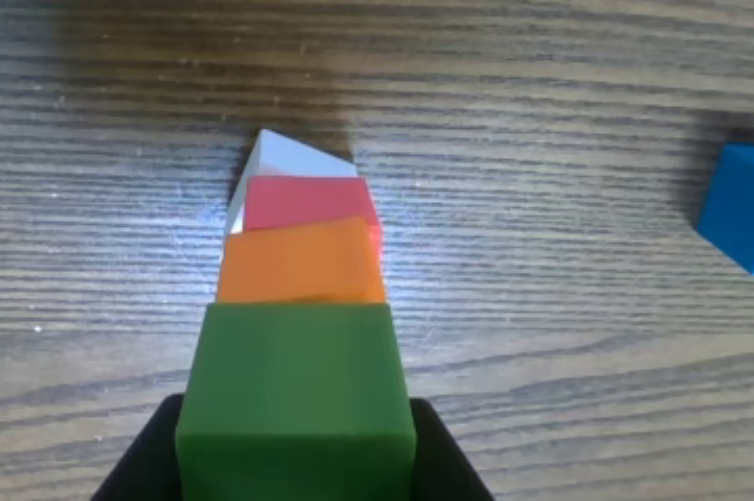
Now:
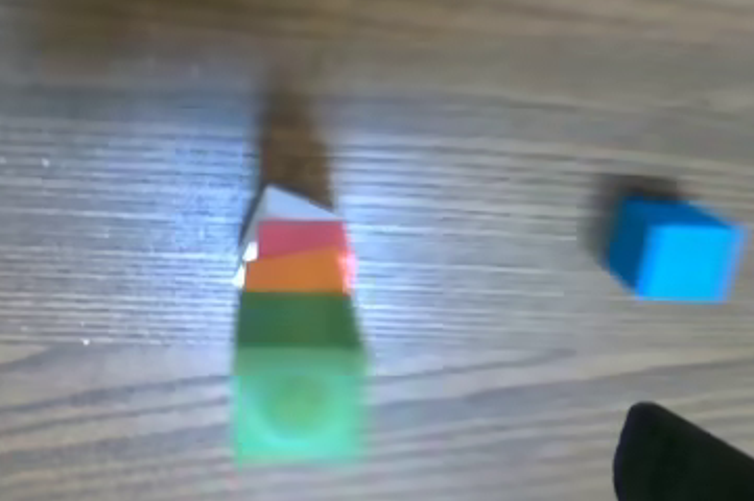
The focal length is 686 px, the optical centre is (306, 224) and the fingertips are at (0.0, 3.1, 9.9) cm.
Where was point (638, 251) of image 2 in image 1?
[743, 214]
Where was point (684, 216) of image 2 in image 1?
out of view
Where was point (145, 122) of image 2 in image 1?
[94, 44]
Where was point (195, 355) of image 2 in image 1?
[174, 344]
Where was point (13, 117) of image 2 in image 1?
out of view
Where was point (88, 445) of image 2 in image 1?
[48, 449]
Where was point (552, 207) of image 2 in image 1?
[632, 155]
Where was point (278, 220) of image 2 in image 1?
[276, 177]
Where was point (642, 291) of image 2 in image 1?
[742, 263]
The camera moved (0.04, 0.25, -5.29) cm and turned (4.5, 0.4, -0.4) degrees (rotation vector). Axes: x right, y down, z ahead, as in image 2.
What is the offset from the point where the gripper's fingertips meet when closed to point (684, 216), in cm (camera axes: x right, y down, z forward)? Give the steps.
Same point in image 1: out of view, so can't triangulate
Estimated depth ≈ 21.8 cm
Right of the camera = (x − centre x) × depth / focal length = (684 − 306) × 21.8 / 686 = 12.0 cm
Down from the camera = (y − centre y) × depth / focal length = (216 − 224) × 21.8 / 686 = -0.3 cm
Offset = (right, down, depth) − fingertips = (12.0, -0.3, 21.8) − (0.0, 3.1, 9.9) = (12.0, -3.4, 11.9) cm
Is that point where the fingertips would close? no
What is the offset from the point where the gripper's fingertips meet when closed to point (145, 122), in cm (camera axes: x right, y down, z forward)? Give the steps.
Same point in image 1: (94, 44)
Lens distortion: small
With the camera's turn undone = (94, 44) rotated by (-4.5, -0.4, 0.4) degrees = (94, 99)
Parallax in x = 94 − 145 = -51 px
Pixels from centre = 94 − 306 = -212 px
Depth = (focal length × move right − pixels from centre × move ahead) / parallax = (686 × 0.04 − (-212) × (-5.29)) / (-51) = (27.44 − 1121.48) / (-51) = -1094.04 / (-51) = 21.5 cm
Right of the camera = (x − centre x) × depth / focal length = (145 − 306) × 21.5 / 686 = -5.0 cm
Down from the camera = (y − centre y) × depth / focal length = (122 − 224) × 21.5 / 686 = -3.2 cm
Offset = (right, down, depth) − fingertips = (-5.0, -3.2, 21.5) − (0.0, 3.1, 9.9) = (-5.0, -6.3, 11.6) cm
Is that point where the fingertips would close? no
